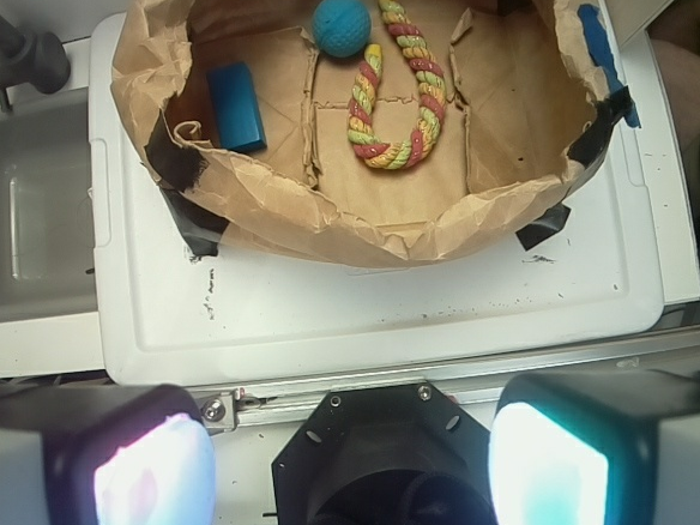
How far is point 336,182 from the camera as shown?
0.925ft

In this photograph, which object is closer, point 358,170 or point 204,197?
point 204,197

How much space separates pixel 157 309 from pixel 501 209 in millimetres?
245

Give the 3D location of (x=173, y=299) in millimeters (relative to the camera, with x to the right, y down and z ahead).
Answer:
(-130, 27, 285)

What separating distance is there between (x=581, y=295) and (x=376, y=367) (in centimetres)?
15.6

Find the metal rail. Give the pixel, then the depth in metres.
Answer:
[452, 378], 0.278 metres

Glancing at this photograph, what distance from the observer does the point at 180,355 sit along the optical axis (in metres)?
0.28

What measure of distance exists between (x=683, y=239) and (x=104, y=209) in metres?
0.44

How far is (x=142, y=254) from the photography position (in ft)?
0.95

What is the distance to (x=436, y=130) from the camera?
0.27 metres

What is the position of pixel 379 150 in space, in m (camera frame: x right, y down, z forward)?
(0.020, -0.075, 0.267)

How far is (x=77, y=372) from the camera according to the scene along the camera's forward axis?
0.30 meters

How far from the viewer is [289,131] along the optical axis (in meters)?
0.29

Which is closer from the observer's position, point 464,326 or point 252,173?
point 252,173

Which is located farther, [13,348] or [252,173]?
[13,348]

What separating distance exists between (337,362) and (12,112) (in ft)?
1.16

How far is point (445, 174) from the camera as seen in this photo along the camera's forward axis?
11.09 inches

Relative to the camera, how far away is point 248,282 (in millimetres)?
284
